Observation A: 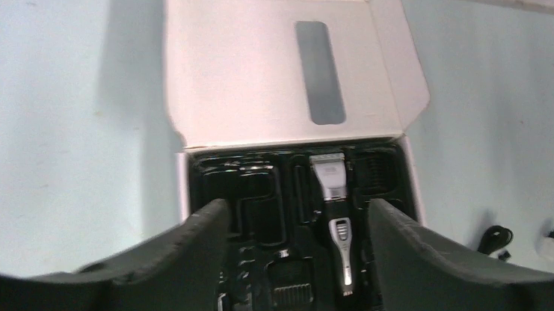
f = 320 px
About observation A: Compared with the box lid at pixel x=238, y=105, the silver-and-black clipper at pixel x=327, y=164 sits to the right in the photo.
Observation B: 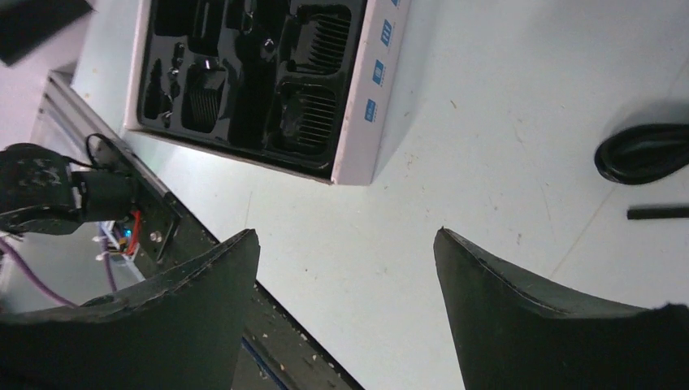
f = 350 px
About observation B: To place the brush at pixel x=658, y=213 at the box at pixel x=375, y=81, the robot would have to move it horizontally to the left in the image.
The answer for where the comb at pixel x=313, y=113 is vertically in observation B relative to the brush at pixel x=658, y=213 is up.
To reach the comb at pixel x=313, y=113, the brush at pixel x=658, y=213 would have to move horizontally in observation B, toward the left.
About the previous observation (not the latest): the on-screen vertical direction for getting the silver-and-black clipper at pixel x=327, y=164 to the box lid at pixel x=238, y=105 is up
